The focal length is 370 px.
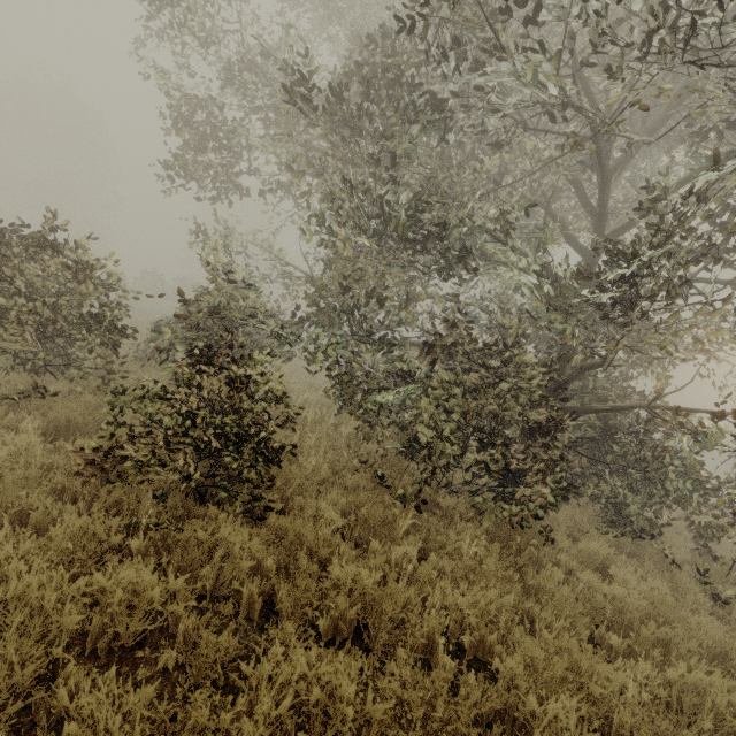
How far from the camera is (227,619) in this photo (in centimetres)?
343

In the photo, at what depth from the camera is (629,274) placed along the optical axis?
356 cm

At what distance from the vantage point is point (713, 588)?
6871mm

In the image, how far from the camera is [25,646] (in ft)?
8.07

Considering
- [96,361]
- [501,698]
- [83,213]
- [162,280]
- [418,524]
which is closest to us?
[501,698]

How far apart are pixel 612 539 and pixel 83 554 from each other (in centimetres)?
871

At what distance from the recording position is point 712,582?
6809mm

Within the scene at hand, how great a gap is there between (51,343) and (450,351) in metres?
6.90

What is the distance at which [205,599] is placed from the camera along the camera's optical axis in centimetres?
357

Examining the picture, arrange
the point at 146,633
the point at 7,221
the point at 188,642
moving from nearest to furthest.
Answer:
the point at 188,642, the point at 146,633, the point at 7,221

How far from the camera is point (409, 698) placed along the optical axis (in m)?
2.46

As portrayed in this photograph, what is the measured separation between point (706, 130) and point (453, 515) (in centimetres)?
684

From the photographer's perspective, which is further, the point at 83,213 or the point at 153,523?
the point at 83,213

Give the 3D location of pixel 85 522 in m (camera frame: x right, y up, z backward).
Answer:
(-2.82, -1.55, -3.68)

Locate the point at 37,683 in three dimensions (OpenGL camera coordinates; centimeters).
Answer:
(-224, -214, -249)

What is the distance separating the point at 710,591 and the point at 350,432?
7.57 metres

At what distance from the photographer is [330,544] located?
15.1 feet

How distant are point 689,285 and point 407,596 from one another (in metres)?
4.52

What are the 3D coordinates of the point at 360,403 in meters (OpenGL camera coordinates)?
(-0.14, -0.64, -6.68)

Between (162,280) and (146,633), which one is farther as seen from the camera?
(162,280)

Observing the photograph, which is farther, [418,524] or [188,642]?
[418,524]

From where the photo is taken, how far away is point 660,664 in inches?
169

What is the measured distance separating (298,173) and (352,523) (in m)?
5.56
